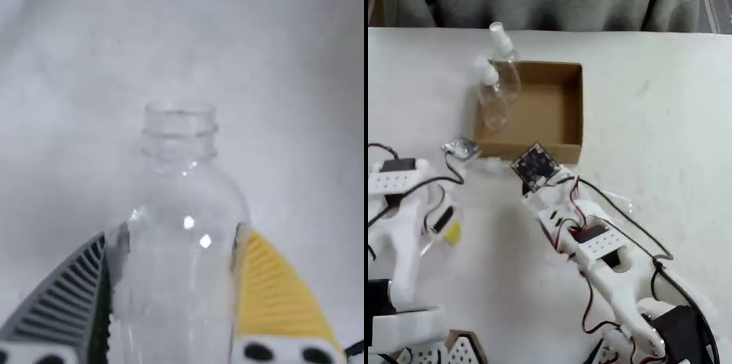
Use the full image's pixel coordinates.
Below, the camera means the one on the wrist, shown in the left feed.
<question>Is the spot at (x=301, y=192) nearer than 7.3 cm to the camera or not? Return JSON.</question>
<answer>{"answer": false}</answer>
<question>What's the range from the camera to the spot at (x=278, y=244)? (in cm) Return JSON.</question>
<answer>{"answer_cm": 14.9}</answer>
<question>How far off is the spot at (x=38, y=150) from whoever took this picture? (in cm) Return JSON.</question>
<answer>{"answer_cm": 12.6}</answer>
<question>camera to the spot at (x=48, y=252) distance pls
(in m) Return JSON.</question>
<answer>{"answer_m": 0.146}</answer>
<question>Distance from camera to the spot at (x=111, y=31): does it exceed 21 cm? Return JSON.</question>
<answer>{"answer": false}</answer>
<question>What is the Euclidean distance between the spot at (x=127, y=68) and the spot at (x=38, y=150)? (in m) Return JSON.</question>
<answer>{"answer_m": 0.045}</answer>
